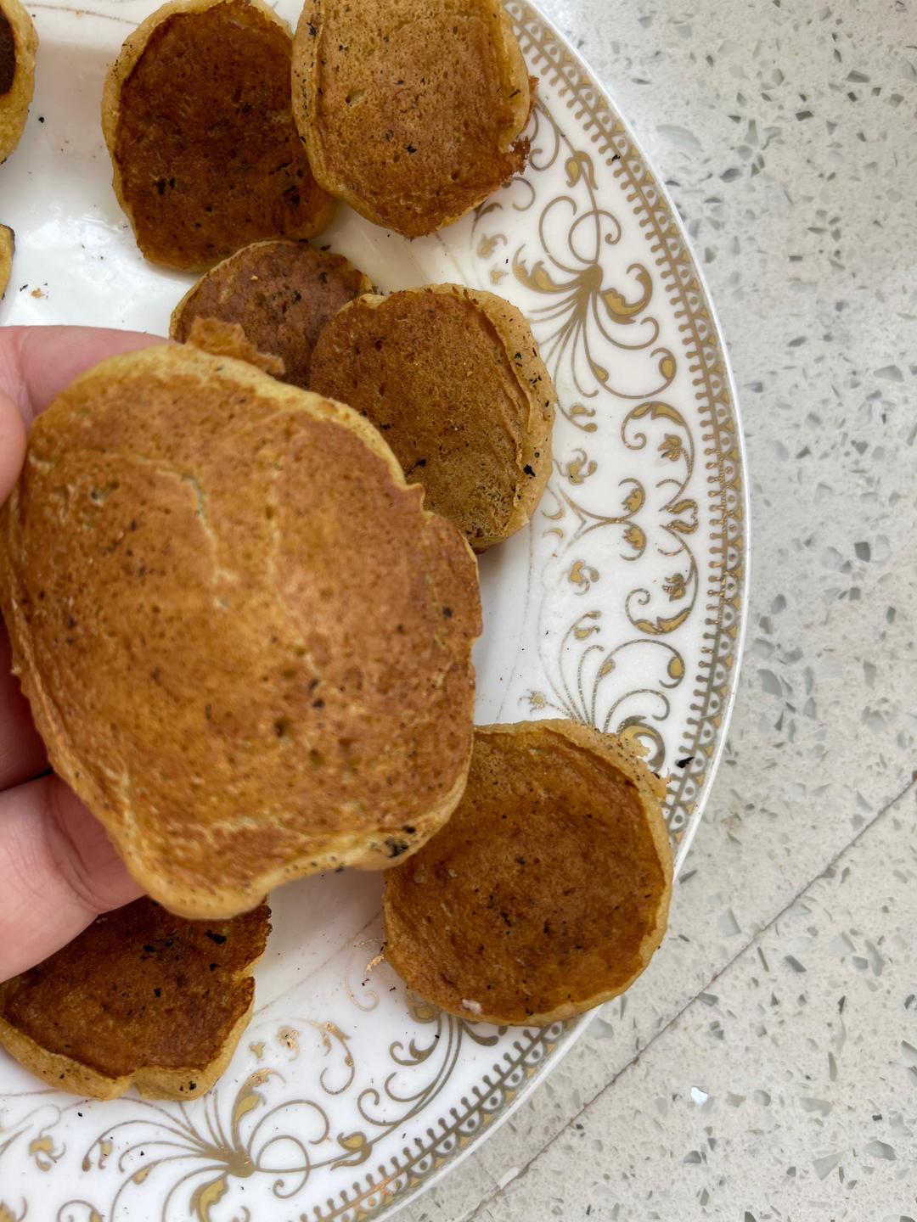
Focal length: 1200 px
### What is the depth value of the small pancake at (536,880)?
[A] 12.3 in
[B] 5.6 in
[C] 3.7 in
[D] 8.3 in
D

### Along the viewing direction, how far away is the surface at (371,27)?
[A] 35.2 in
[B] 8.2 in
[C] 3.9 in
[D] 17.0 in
B

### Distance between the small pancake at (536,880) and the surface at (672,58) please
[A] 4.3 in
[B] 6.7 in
B

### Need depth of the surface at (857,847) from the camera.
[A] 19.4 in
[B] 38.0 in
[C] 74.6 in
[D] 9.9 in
D

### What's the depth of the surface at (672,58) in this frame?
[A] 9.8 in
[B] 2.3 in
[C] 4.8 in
A

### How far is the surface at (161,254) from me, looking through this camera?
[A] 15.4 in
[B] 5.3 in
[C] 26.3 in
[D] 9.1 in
D

